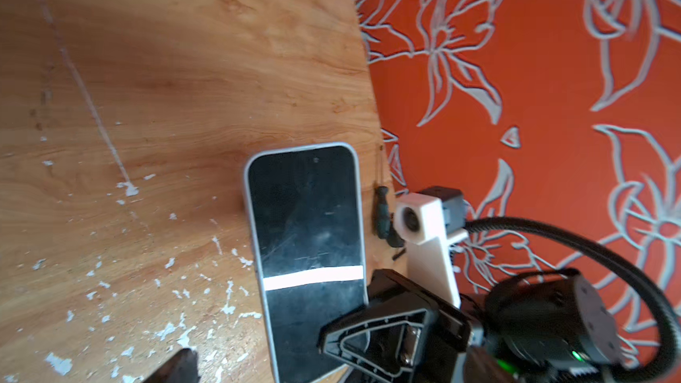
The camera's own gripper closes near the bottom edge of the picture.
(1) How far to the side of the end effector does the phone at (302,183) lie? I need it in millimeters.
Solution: My estimate is 12 millimeters to the left.
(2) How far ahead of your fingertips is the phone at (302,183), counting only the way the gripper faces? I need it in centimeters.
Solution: Looks like 8.8 centimeters.
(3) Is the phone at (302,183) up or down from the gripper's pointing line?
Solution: Move up.
